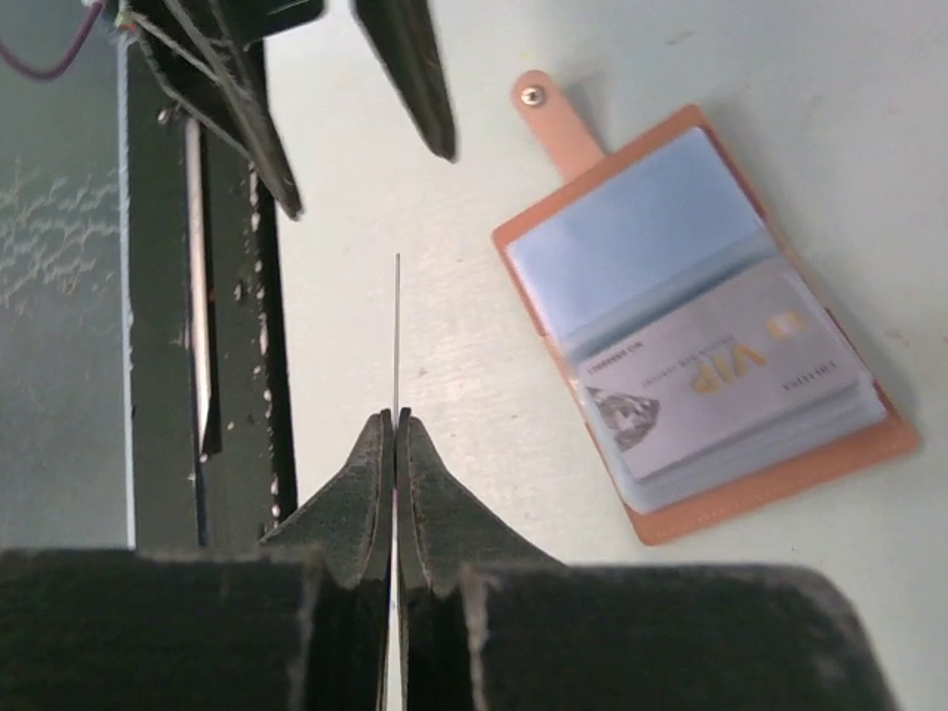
**If the wrist turned the camera toward the grey VIP credit card at (744, 356), would it be turning right or left?
A. right
B. left**
A.

**Because of the grey VIP credit card at (744, 356), which side of the frame is the safe lane, left or right?
A. right
B. left**
B.

